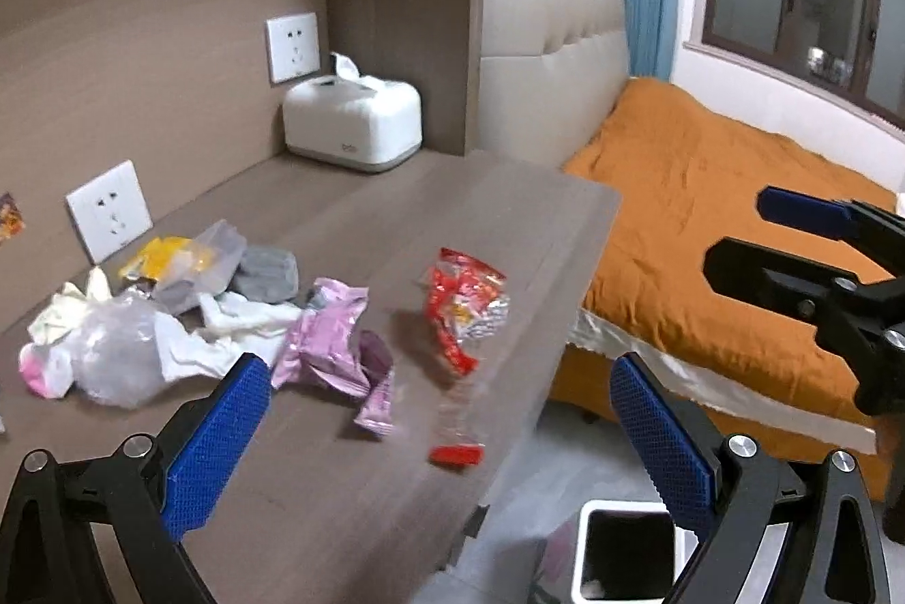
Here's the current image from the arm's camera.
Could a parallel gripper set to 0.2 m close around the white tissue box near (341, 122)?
Yes
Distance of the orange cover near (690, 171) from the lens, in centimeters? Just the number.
113.4
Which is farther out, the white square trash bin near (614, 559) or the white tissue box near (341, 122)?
white square trash bin
